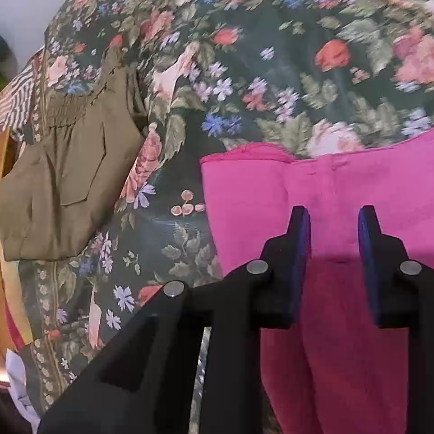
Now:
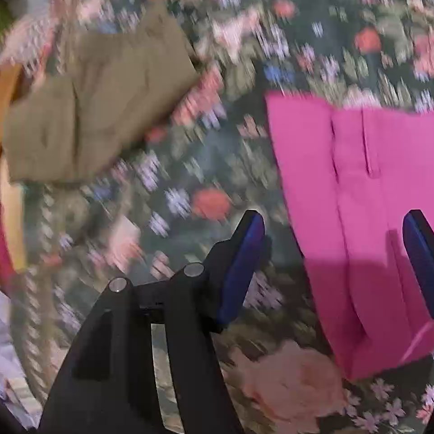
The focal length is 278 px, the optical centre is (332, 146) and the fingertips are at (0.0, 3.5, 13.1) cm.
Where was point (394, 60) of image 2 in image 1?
[370, 72]
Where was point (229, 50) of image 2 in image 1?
[167, 103]
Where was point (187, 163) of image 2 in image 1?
[125, 256]
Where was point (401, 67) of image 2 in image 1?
[380, 79]
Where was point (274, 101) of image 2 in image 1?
[209, 166]
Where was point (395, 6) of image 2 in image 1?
[364, 3]
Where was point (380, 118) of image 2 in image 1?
[345, 166]
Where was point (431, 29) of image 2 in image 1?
[413, 23]
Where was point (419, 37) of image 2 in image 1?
[399, 36]
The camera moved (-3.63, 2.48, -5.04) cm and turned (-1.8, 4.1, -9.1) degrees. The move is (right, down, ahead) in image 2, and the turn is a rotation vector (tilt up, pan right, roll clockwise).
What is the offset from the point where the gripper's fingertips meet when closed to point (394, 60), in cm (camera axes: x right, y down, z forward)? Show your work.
Same point in image 1: (370, 72)
Lens distortion: too large to triangulate
Depth by eye ≈ 24.5 cm
Right of the camera ≈ 5.8 cm
Down from the camera ≈ -7.9 cm
Offset = (right, down, depth) - fingertips = (5.8, -7.9, 24.5) - (0.0, 3.5, 13.1) = (5.8, -11.4, 11.4) cm
If I closed now, would that point be between the fingertips? no
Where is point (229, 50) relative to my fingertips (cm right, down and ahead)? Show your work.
Same point in image 1: (167, 103)
Lens distortion: too large to triangulate
Depth by eye ≈ 20.4 cm
Right of the camera ≈ -8.3 cm
Down from the camera ≈ -7.7 cm
Offset = (right, down, depth) - fingertips = (-8.3, -7.7, 20.4) - (0.0, 3.5, 13.1) = (-8.3, -11.2, 7.3) cm
If I closed now, would that point be between the fingertips? no
